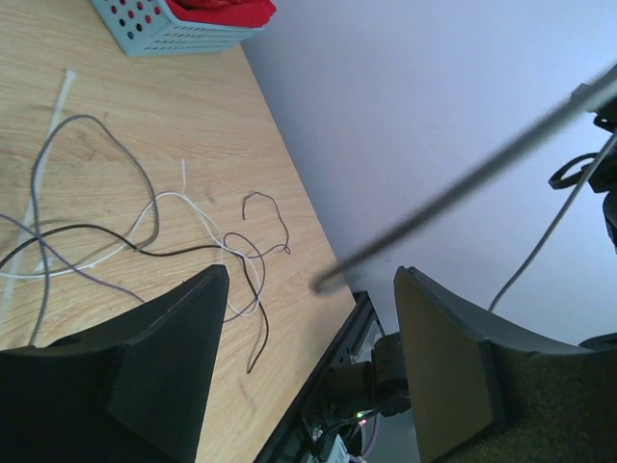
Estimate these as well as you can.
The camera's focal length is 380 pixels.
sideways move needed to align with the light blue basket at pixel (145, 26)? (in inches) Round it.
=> Left 7 in.
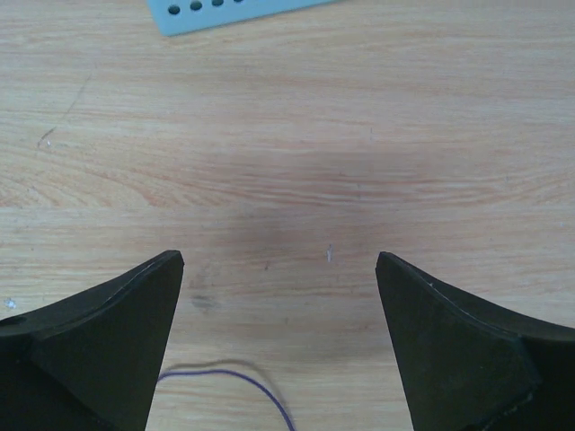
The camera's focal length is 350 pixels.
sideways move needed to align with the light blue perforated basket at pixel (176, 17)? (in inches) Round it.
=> Left 3 in.
